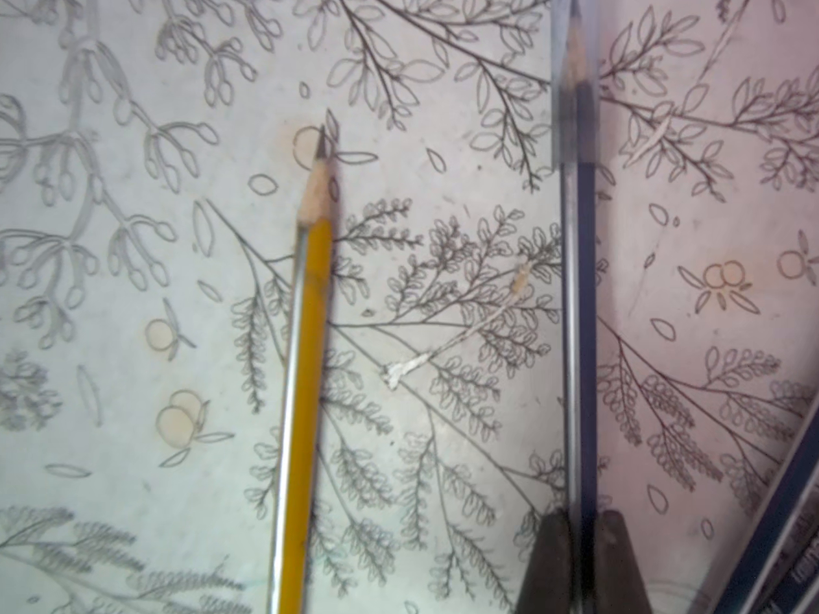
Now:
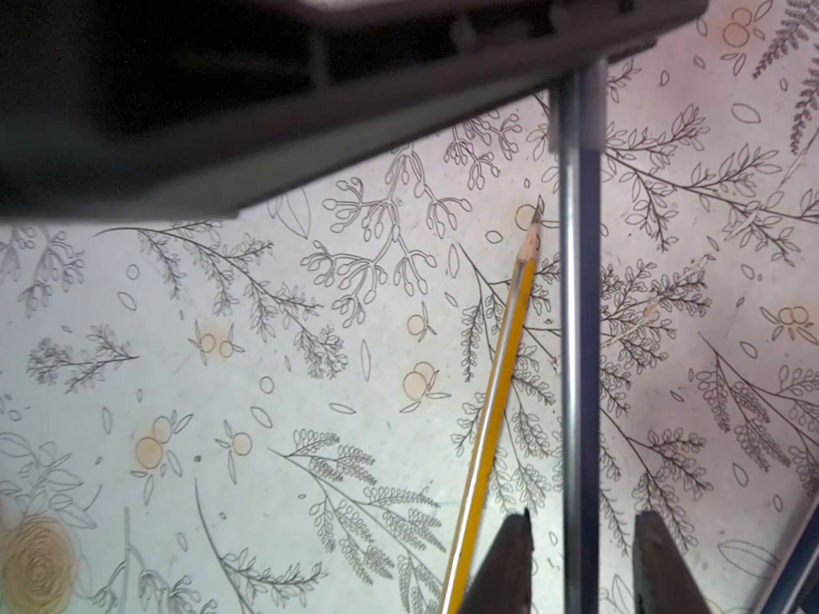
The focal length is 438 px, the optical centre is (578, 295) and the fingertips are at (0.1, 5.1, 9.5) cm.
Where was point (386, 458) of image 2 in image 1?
[151, 532]
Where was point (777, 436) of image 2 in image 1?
[705, 444]
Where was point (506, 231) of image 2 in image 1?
[281, 174]
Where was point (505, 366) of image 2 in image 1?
[304, 383]
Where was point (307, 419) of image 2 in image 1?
[15, 492]
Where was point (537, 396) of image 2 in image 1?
[365, 424]
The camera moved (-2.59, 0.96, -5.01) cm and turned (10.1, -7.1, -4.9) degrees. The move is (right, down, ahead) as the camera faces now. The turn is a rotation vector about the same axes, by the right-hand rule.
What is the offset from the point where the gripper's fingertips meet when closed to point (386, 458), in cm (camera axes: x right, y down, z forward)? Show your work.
In image 1: (151, 532)
Lens distortion: small
With the camera's turn undone = (151, 532) rotated by (-10.1, 7.1, 4.9) degrees = (188, 571)
Parallax in x = 188 - 386 = -198 px
Pixels from centre = 188 - 578 = -390 px
Depth = (focal length * move right - pixels from centre * move ahead) / parallax = (438 * (-2.59) - (-390) * (-5.01)) / (-198) = (-1134.42 - 1953.9) / (-198) = -3088.32 / (-198) = 15.6 cm
Right of the camera ≈ -6.9 cm
Down from the camera ≈ 5.4 cm
Offset = (right, down, depth) - fingertips = (-6.9, 5.4, 15.6) - (0.1, 5.1, 9.5) = (-7.0, 0.3, 6.1) cm
Between the fingers? no
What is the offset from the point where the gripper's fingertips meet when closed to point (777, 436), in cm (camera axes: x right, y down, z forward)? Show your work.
In image 1: (705, 444)
Lens distortion: small
With the camera's turn undone = (705, 444) rotated by (-10.1, 7.1, 4.9) degrees = (762, 561)
Parallax in y = 561 - 436 = 125 px
Pixels from centre = 561 - 295 = 266 px
Depth = (focal length * move down - pixels from centre * move ahead) / parallax = (438 * 0.96 - 266 * (-5.01)) / 125 = (420.48 - (-1332.66)) / 125 = 1753.14 / 125 = 14.0 cm
Right of the camera ≈ 6.4 cm
Down from the camera ≈ 4.2 cm
Offset = (right, down, depth) - fingertips = (6.4, 4.2, 14.0) - (0.1, 5.1, 9.5) = (6.3, -0.9, 4.5) cm
Between the fingers? no
